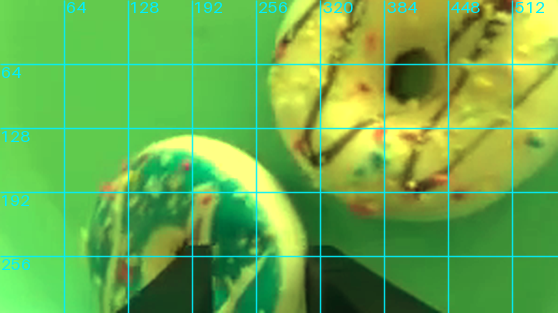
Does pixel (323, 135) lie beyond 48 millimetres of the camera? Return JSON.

{"estimate": true}

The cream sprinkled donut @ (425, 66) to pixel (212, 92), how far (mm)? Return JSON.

{"estimate_mm": 49}

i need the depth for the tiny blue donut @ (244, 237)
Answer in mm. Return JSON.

{"estimate_mm": 110}

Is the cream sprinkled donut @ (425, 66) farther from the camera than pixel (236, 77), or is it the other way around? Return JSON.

{"estimate": "pixel (236, 77)"}

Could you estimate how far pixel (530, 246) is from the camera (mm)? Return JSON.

{"estimate_mm": 104}

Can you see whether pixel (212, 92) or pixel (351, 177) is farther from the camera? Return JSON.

{"estimate": "pixel (212, 92)"}

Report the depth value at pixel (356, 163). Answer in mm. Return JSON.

{"estimate_mm": 98}

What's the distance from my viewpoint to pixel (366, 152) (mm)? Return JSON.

{"estimate_mm": 98}

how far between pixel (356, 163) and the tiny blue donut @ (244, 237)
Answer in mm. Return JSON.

{"estimate_mm": 25}

